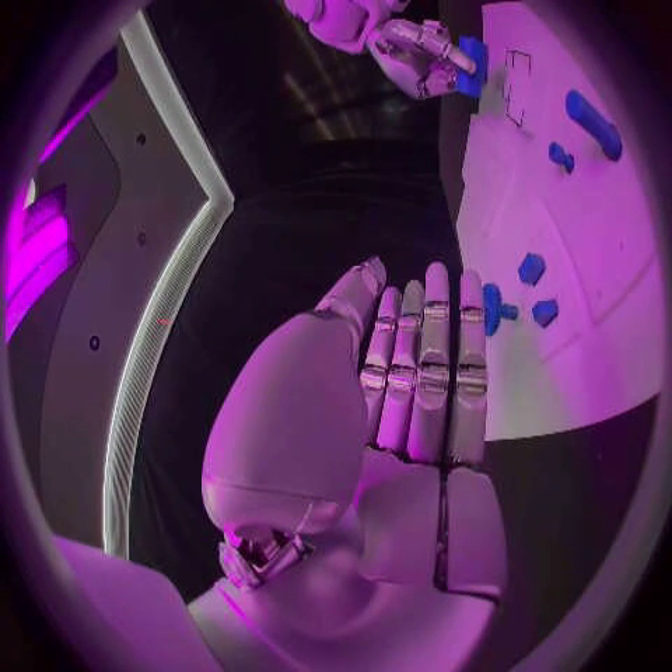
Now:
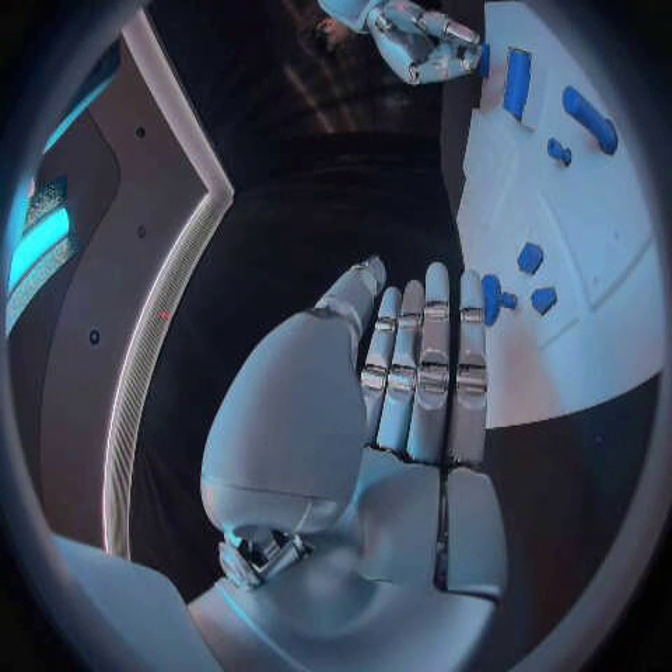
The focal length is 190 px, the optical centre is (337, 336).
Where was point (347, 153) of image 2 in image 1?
[347, 160]
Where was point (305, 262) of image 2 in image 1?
[305, 270]
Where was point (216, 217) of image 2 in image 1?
[216, 225]
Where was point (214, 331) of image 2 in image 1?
[214, 338]
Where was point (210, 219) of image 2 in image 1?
[211, 226]
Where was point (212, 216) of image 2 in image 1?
[212, 223]
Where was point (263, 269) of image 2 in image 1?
[263, 277]
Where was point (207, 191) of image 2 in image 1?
[208, 198]
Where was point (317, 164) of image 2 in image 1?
[316, 171]
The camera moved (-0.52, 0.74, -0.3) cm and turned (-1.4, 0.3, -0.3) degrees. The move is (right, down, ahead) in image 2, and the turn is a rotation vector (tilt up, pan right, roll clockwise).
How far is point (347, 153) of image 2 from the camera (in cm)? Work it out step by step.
In image 1: (347, 160)
Lens distortion: too large to triangulate
Depth: about 104.4 cm
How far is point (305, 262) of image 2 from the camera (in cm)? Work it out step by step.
In image 1: (305, 270)
Lens distortion: too large to triangulate
Depth: about 87.9 cm
